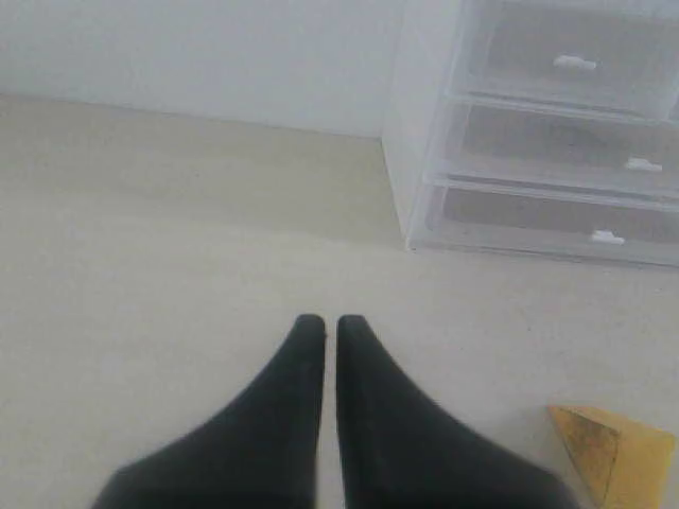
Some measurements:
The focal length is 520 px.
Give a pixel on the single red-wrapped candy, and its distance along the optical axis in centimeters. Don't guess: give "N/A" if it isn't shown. N/A
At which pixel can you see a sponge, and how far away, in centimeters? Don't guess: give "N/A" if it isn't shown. (612, 464), 28.2cm
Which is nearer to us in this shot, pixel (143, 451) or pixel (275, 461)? pixel (275, 461)
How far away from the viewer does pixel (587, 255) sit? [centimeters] 49.7
